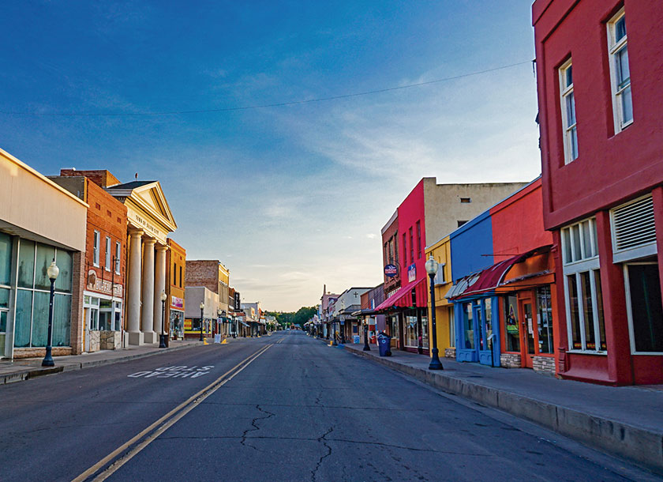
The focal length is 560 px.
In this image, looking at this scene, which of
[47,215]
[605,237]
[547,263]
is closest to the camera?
[605,237]

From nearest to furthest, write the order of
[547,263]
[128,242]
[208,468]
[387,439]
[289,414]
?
1. [208,468]
2. [387,439]
3. [289,414]
4. [547,263]
5. [128,242]

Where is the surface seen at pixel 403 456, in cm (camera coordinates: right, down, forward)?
(89, 265, 690)

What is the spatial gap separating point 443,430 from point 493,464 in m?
2.17

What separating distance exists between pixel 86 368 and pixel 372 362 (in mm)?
12976

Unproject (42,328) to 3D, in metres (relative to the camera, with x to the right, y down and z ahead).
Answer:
(-12.84, 3.87, 24.88)

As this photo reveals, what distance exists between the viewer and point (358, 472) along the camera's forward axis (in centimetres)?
604

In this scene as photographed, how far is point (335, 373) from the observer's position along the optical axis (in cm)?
1981

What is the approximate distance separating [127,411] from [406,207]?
2575 centimetres

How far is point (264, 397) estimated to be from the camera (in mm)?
12352

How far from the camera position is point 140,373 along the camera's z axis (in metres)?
18.5

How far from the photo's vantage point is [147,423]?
8.67 metres

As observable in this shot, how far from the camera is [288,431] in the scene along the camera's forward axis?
27.2 feet

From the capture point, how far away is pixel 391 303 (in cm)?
3020

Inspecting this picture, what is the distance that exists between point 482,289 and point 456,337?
755 cm

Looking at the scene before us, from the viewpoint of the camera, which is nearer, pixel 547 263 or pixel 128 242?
pixel 547 263

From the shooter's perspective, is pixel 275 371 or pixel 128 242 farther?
pixel 128 242

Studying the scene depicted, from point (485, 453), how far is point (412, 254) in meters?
26.0

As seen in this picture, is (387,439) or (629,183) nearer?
(387,439)

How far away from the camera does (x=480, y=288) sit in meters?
17.0

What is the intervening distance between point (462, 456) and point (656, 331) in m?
6.82

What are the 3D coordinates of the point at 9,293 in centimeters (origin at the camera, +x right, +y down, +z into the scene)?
(-1313, 214, 2281)

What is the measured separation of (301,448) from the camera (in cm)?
715
